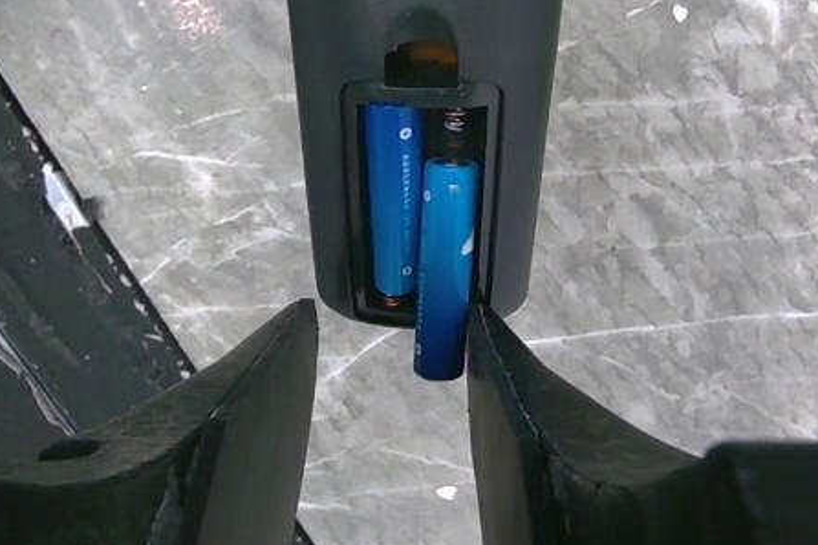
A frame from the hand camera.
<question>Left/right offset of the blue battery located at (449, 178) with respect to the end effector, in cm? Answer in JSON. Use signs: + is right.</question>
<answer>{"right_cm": 1.2}</answer>
